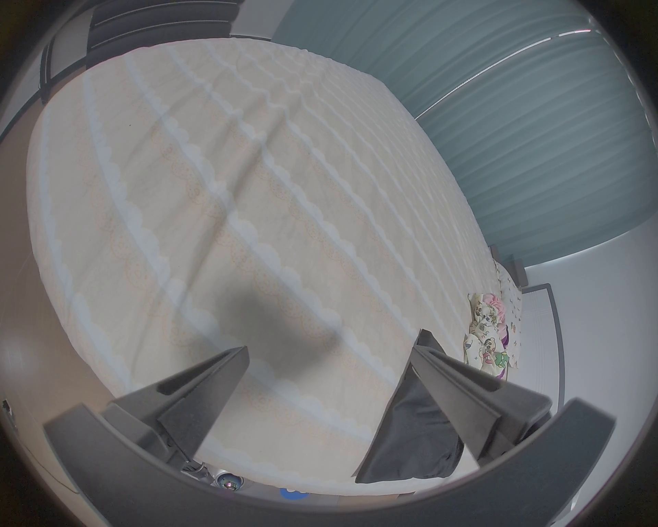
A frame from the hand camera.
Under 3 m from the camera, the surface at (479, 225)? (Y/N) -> Y
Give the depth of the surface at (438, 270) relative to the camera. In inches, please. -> Its depth is about 13.8 in.
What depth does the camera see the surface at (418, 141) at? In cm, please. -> The depth is 62.5 cm.
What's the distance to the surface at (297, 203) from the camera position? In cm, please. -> 18.5 cm from the camera.
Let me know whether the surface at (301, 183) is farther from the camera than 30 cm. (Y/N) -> N
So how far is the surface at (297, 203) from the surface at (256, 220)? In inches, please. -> It comes to 2.1 in.
